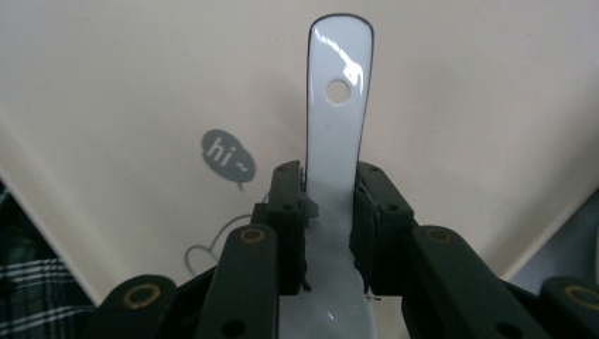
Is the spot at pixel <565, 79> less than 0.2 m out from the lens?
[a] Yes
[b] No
a

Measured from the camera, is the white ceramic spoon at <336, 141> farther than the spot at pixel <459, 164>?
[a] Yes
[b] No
b

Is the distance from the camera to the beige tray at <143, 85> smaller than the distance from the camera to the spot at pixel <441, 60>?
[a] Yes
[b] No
b

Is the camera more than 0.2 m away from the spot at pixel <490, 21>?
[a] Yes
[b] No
b

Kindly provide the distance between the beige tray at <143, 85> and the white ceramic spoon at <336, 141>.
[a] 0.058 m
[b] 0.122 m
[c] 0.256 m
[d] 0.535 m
b

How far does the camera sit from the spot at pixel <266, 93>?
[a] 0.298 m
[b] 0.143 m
b

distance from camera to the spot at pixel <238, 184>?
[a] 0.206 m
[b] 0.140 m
b

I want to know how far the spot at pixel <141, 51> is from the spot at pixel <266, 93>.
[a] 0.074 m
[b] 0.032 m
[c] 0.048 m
a

